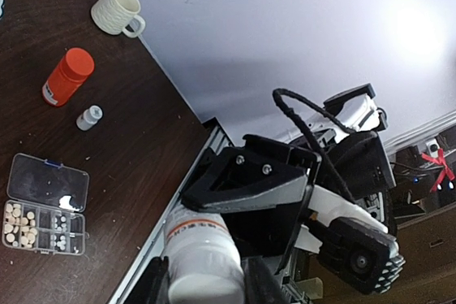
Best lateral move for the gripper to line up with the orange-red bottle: left.
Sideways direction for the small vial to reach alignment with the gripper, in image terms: right.
